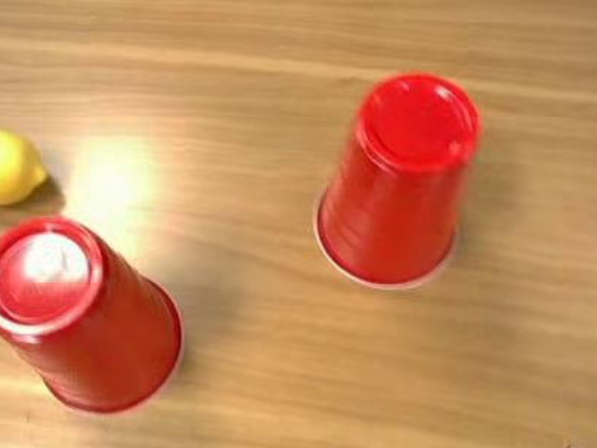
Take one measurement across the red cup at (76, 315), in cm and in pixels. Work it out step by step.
True span ≈ 6.7 cm
Endpoints: (29, 363), (127, 264)
Apparent span = √((127 − 29)² + (363 − 264)²) = 139 px
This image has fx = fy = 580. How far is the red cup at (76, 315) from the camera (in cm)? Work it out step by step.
Depth = focal length × true span / apparent span = 580 × 6.7 / 139 = 28.0 cm
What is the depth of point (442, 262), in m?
0.386
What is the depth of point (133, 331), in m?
0.302
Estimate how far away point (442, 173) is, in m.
0.287
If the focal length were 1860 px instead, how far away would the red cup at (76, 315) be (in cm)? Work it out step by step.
Depth = focal length × true span / apparent span = 1860 × 6.7 / 139 = 89.7 cm
